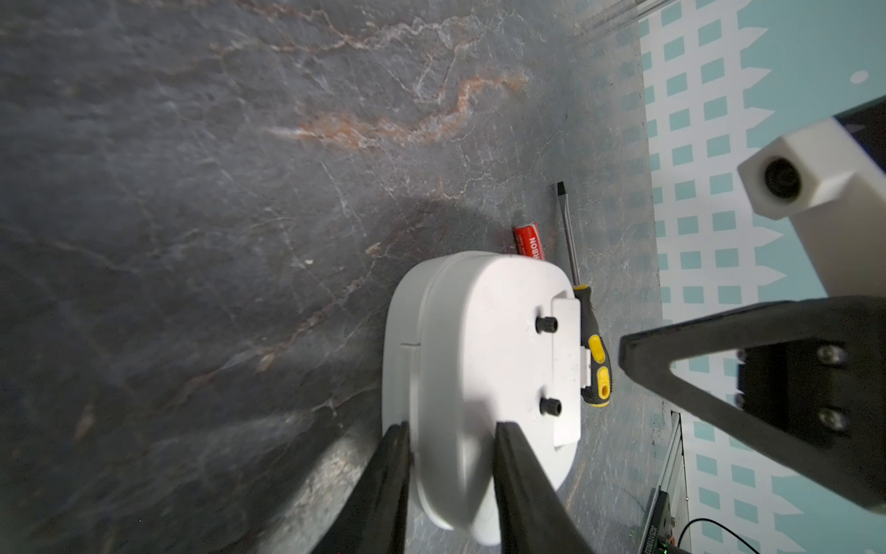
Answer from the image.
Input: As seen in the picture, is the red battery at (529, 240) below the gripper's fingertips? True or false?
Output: false
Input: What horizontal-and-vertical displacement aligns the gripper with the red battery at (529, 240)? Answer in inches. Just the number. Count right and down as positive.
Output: 1.9, -0.8
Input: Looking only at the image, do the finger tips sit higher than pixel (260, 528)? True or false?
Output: true
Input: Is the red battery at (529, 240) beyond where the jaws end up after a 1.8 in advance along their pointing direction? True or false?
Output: true
